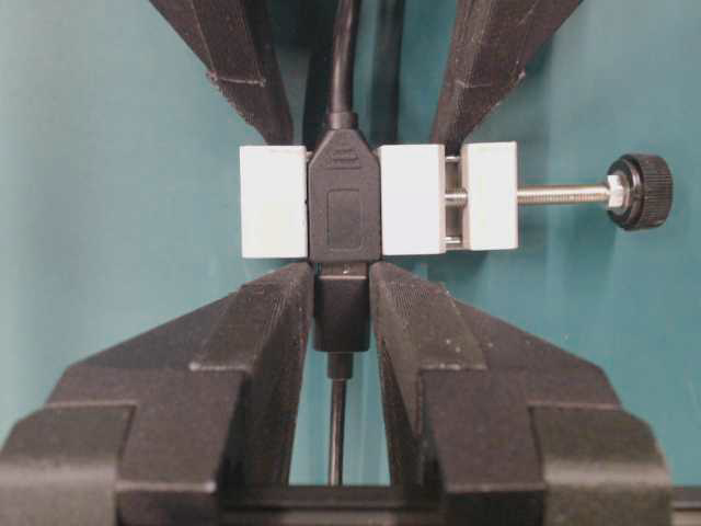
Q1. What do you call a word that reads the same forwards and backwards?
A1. It is called a palindrome.

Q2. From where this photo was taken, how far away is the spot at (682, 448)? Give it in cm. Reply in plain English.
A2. Estimated at 18.0cm.

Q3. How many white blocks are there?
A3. There are three white blocks.

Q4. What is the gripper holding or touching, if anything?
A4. The gripper's fingers are on either side of the lower black cable connector and appear to be holding it.

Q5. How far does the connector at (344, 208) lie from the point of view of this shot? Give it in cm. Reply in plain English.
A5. Approximately 14.1cm.

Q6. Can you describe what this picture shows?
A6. Dark gripper fingers are at a black cable connector that meets another black connector held in a small white clamp with a screw knob, over a teal surface.

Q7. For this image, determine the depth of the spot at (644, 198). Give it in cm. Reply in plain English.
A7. The depth is 15.7cm.

